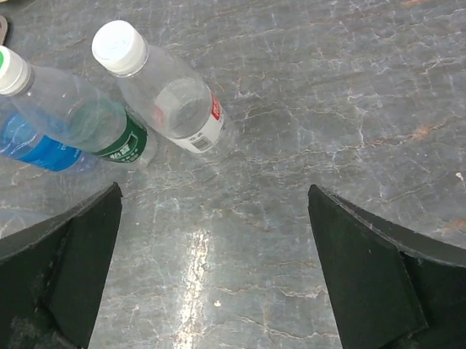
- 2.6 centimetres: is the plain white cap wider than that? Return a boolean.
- true
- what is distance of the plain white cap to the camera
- around 21.3 centimetres
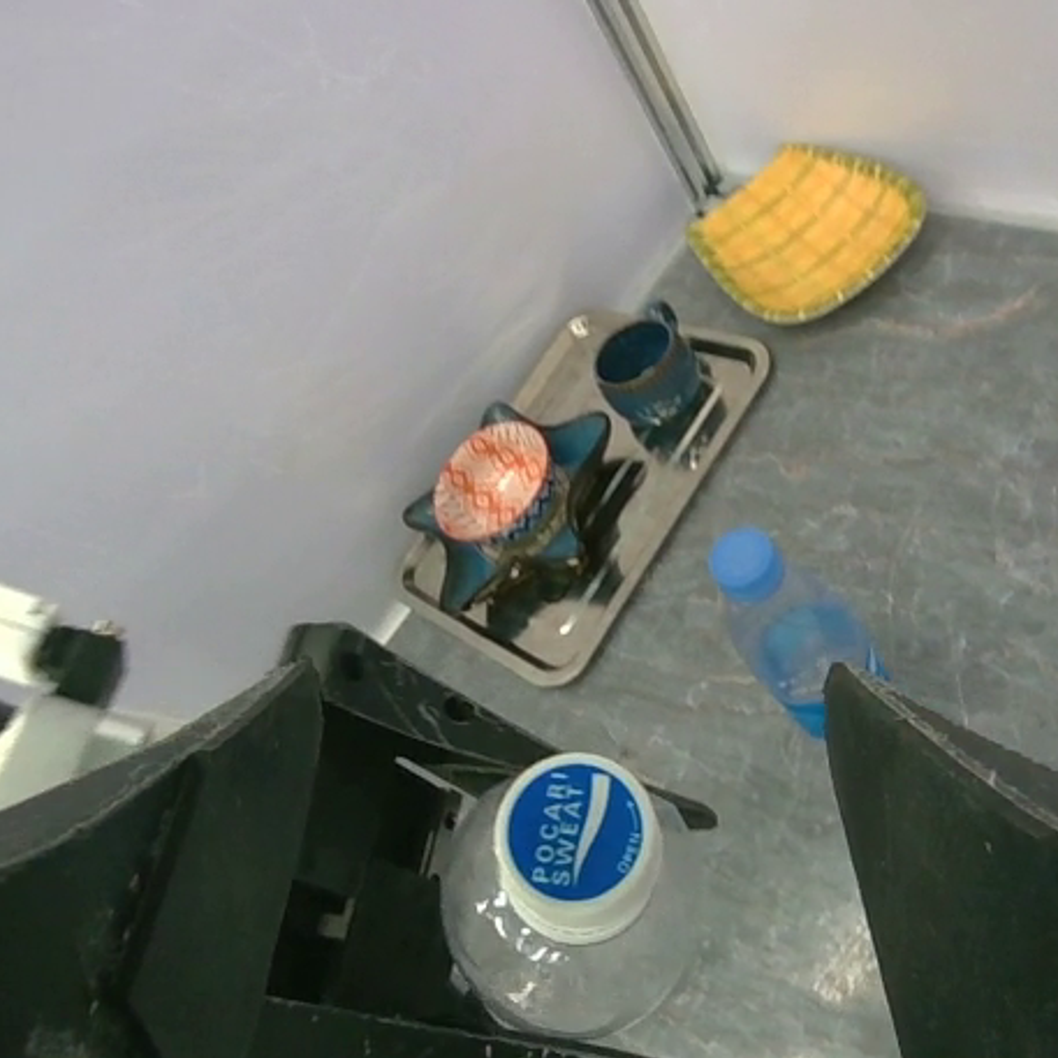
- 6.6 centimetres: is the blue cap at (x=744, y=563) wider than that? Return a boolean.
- false
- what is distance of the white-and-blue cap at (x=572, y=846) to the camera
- around 16.4 centimetres
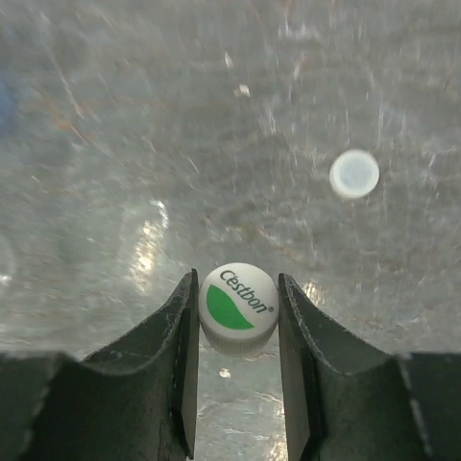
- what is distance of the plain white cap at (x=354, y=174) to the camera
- around 25.4 centimetres
